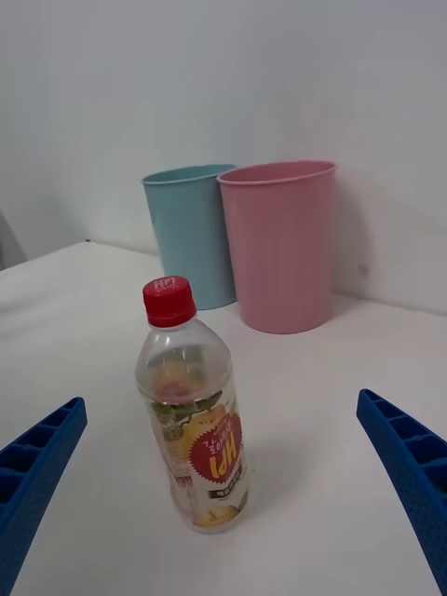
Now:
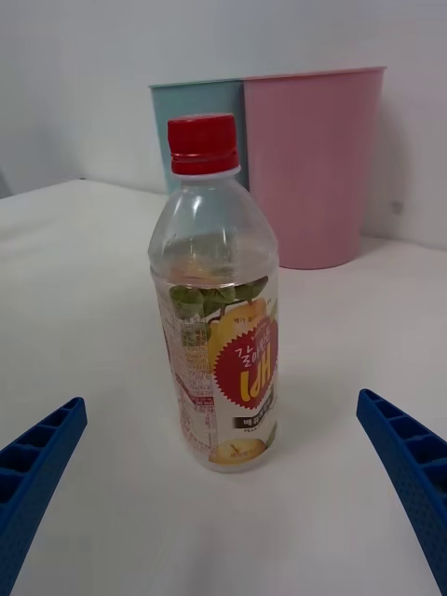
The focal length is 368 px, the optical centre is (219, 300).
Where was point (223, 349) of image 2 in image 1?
[193, 442]
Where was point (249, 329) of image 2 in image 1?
[211, 428]
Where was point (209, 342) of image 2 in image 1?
[182, 438]
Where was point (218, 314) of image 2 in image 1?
[187, 419]
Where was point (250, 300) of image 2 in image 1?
[210, 408]
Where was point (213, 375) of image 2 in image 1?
[189, 461]
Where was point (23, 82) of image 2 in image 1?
[32, 157]
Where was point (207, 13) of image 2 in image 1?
[189, 111]
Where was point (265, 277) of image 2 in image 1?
[220, 391]
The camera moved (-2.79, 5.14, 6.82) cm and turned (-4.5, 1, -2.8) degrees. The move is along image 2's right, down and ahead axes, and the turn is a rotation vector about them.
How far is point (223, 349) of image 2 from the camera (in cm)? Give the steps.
Match in image 1: (193, 442)
Lens distortion: small
With the camera's turn undone = (193, 442) rotated by (4.5, -1, 2.8) degrees = (181, 408)
Shift in y = 408 - 349 = 59 px
Pixels from centre = 408 - 300 = 108 px
Depth = (focal length * move down - pixels from centre * move ahead) / shift = (368 * 5.14 - 108 * 6.82) / 59 = (1891.52 - 736.56) / 59 = 1154.96 / 59 = 19.6 cm
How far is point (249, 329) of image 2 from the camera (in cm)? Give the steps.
Match in image 1: (211, 428)
Lens distortion: small
With the camera's turn undone = (211, 428) rotated by (4.5, -1, 2.8) degrees = (199, 396)
Shift in y = 396 - 329 = 67 px
Pixels from centre = 396 - 300 = 96 px
Depth = (focal length * move down - pixels from centre * move ahead) / shift = (368 * 5.14 - 96 * 6.82) / 67 = (1891.52 - 654.72) / 67 = 1236.8 / 67 = 18.5 cm
